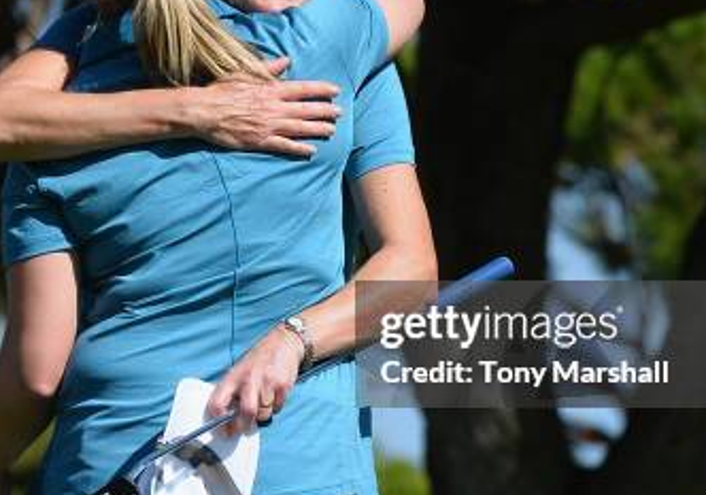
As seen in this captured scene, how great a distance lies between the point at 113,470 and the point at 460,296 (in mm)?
683

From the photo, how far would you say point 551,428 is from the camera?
15139mm

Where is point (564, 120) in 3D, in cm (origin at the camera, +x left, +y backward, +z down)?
(-73, -1581, -44)

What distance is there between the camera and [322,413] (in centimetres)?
548

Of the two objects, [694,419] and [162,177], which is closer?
[162,177]

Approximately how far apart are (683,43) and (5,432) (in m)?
22.9

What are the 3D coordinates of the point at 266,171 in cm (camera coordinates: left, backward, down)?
(10, -551, -9)

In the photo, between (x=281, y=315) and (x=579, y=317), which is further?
(x=579, y=317)

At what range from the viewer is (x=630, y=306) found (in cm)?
1125

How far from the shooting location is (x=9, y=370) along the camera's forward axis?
5.47 meters

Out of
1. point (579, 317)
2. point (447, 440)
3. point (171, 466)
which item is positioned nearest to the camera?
point (171, 466)

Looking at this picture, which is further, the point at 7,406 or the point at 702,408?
the point at 702,408

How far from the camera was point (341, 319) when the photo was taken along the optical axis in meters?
5.47

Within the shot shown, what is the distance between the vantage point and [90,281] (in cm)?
555

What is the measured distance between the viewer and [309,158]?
5546 millimetres

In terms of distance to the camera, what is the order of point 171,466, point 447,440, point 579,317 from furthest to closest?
point 447,440
point 579,317
point 171,466

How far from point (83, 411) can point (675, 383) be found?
8359mm

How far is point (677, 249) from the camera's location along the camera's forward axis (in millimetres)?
25399

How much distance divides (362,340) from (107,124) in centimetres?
42

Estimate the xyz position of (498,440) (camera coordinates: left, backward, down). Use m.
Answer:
(-0.46, -14.47, 0.61)

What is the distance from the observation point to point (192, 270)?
5416 mm

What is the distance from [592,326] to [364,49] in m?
3.61

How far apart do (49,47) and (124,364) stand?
0.65 metres
